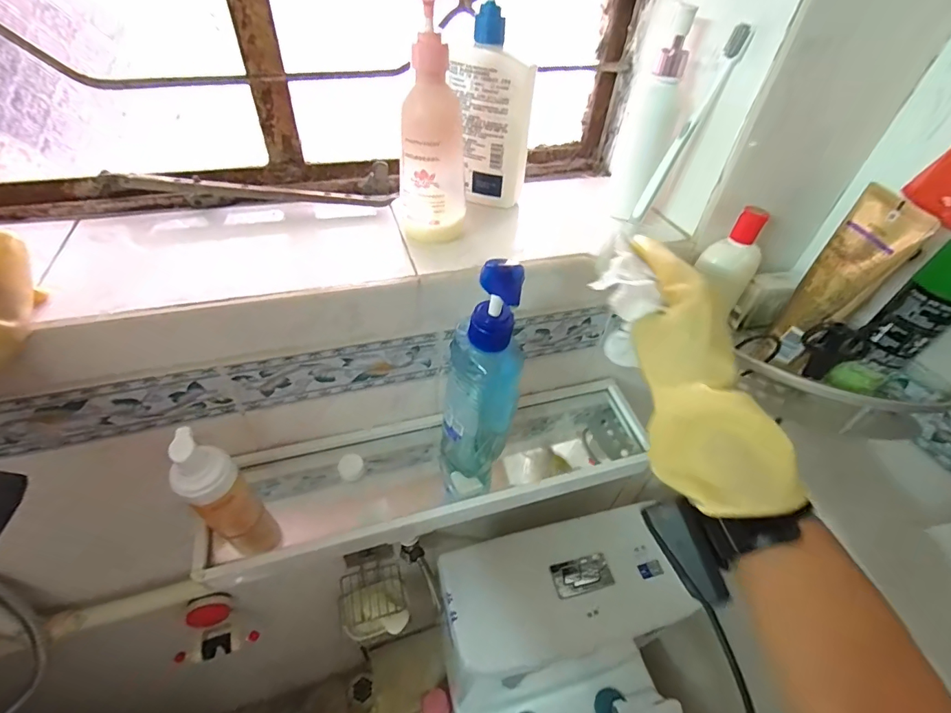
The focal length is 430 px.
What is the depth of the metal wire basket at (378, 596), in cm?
76.2
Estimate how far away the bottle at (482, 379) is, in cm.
39.9
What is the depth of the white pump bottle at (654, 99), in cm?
42.4
